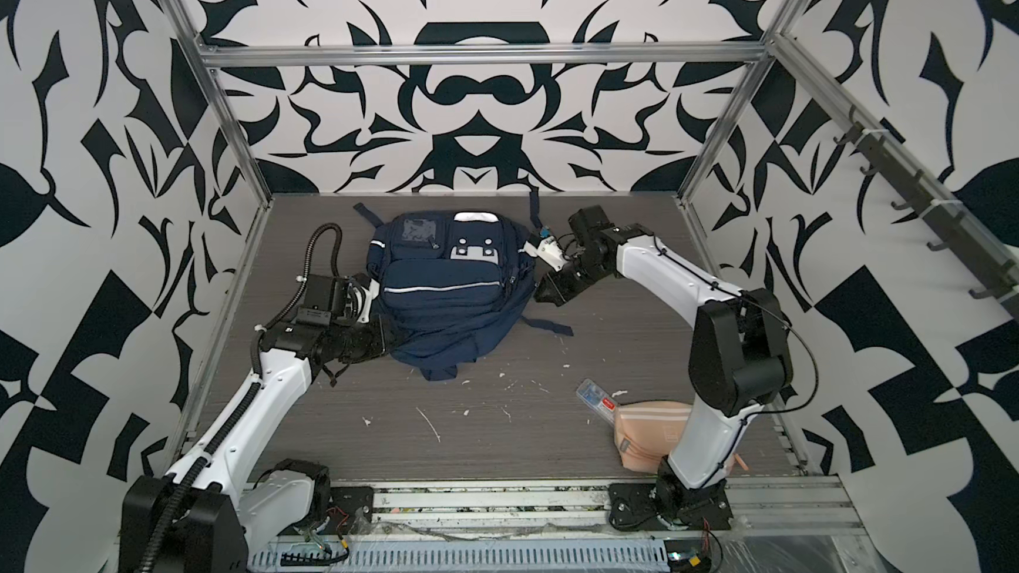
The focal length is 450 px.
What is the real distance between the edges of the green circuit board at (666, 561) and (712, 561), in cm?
6.9
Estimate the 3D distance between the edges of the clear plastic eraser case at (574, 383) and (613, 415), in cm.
8.9
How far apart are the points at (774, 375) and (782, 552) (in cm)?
43.3
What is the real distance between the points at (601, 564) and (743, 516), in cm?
25.5
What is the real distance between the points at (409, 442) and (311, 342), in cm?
36.5
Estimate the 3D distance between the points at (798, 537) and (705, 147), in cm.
85.0
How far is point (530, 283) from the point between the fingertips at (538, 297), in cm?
4.2
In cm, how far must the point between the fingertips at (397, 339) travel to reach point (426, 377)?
9.0
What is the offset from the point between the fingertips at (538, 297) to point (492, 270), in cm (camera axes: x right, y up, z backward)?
-9.3, 5.3, -3.1
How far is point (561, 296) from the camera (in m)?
0.814
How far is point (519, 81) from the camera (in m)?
1.036
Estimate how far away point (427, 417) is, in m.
0.861
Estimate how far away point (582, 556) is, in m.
0.717
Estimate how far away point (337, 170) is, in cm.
122.4
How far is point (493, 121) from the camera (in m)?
1.120
